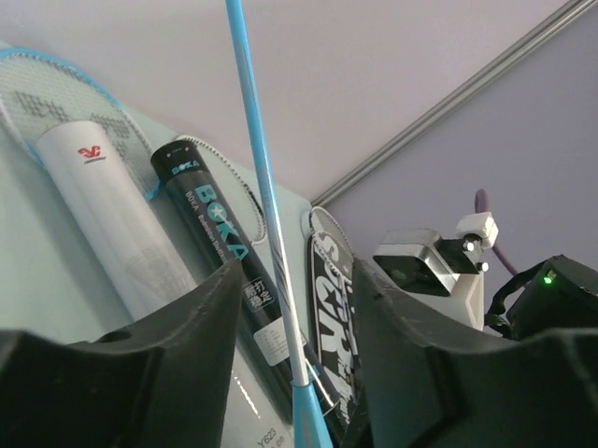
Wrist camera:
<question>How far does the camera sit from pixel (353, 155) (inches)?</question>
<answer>37.4 in</answer>
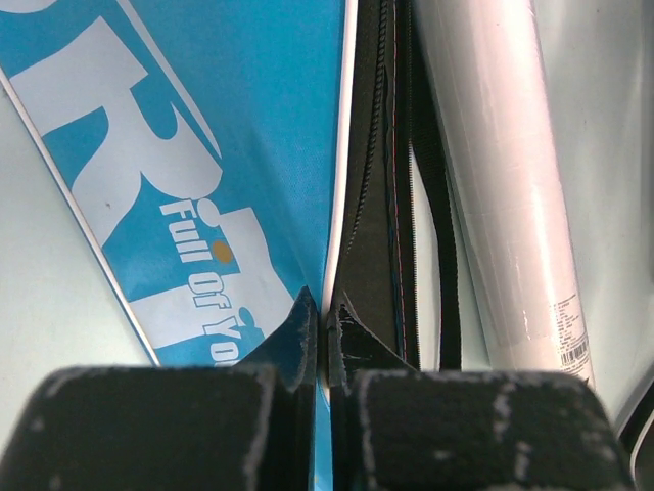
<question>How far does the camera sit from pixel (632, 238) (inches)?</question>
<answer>13.7 in</answer>
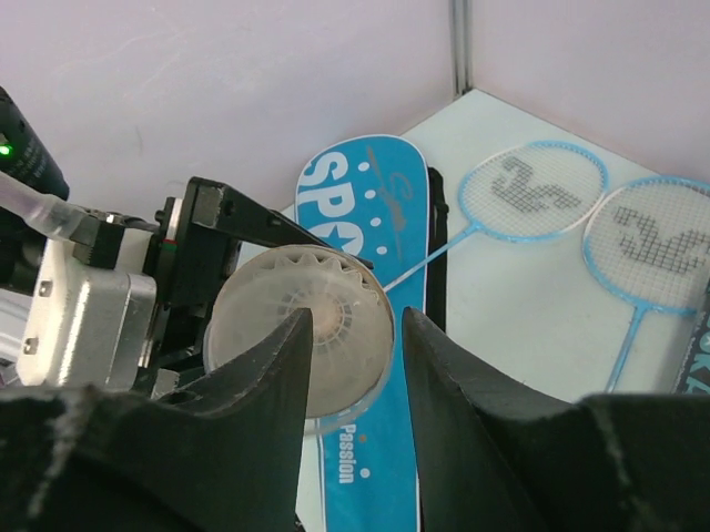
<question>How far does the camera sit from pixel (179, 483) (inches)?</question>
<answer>1.9 in</answer>
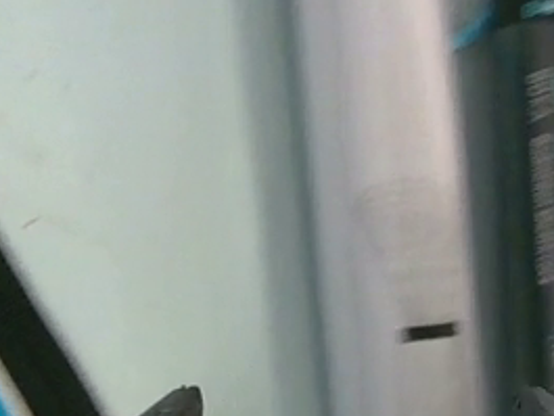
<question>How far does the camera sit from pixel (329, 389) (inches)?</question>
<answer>14.4 in</answer>
